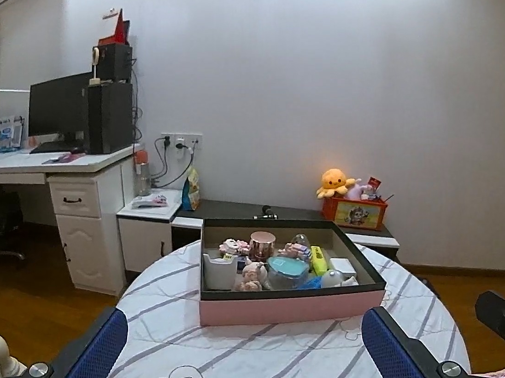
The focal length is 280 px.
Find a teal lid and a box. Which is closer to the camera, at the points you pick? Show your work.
Teal lid: pixel (293, 268), depth: about 45.5 cm
Box: pixel (221, 307), depth: about 36.7 cm
Depths: 36.7 < 45.5
Answer: box
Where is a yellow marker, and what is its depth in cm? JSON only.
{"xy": [316, 266], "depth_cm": 50.3}
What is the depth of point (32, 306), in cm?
121.8
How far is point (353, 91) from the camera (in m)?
1.372
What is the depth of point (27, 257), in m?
1.614
